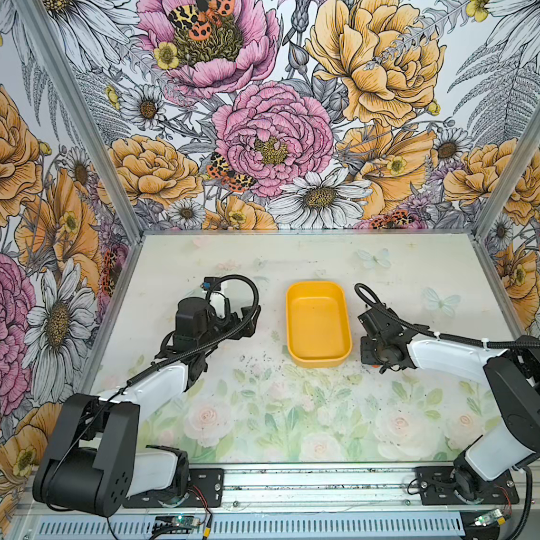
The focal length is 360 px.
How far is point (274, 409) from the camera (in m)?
0.860
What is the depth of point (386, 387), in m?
0.899
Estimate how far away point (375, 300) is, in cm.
85.8
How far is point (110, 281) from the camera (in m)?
1.114
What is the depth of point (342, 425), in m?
0.838
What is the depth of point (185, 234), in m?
1.266
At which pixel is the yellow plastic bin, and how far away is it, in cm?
(318, 330), 99.6 cm
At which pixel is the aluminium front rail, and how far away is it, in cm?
(298, 487), 76.9 cm
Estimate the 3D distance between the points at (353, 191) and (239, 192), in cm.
36.6
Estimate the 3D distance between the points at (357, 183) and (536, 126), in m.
0.492
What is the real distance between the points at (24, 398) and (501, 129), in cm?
133.1
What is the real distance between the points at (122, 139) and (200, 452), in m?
0.840
